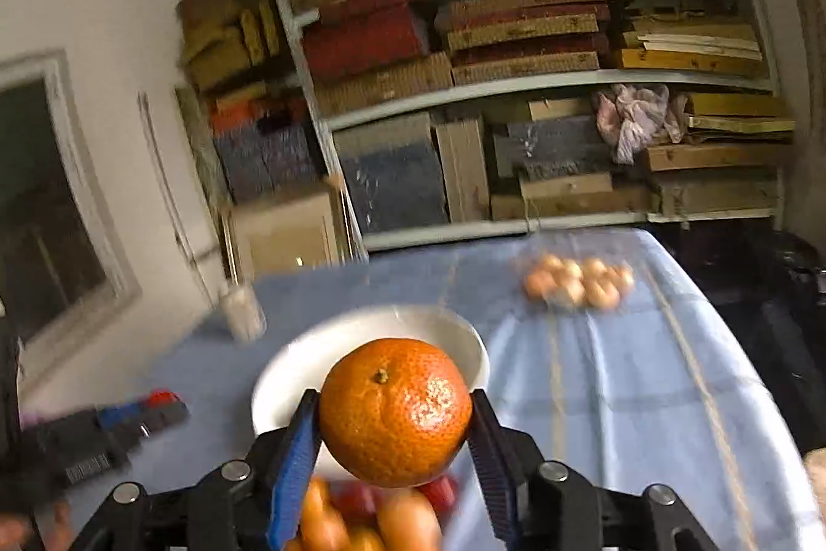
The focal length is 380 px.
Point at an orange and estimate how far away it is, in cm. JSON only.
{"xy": [397, 407], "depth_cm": 9.8}
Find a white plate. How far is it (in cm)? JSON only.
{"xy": [305, 363], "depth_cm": 46.8}
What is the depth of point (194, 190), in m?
1.54
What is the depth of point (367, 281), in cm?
68.6
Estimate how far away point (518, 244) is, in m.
0.65
